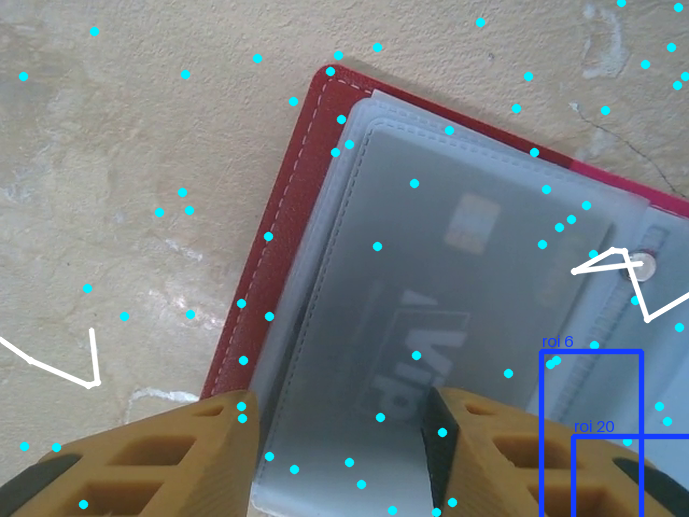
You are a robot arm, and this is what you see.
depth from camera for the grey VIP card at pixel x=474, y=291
3.5 inches or so.
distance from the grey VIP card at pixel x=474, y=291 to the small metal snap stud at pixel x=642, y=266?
Roughly 1.4 inches.
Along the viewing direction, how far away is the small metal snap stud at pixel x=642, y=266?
Its depth is about 3.5 inches.
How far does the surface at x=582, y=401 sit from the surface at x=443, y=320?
Roughly 1.5 inches.
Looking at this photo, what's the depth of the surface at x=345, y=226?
Its depth is about 3.5 inches.
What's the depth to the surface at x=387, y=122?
Roughly 3.4 inches.
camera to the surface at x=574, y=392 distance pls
Approximately 3.7 inches.
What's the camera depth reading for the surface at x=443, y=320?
3.6 inches.
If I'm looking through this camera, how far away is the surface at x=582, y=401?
I'd say 3.7 inches.
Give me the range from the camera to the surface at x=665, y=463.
Roughly 3.7 inches.
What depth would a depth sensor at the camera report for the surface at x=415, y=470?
Somewhere near 3.8 inches.
